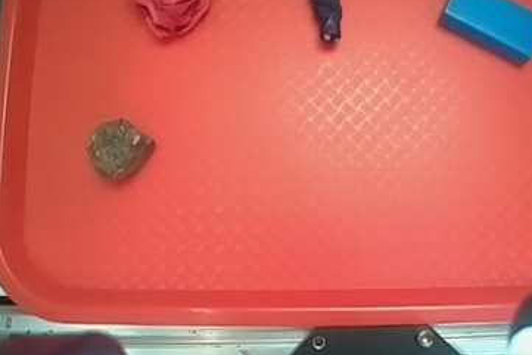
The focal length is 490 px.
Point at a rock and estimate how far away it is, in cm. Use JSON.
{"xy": [120, 148], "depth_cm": 27.1}
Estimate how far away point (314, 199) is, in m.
0.293
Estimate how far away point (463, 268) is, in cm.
28.9
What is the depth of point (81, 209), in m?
0.292
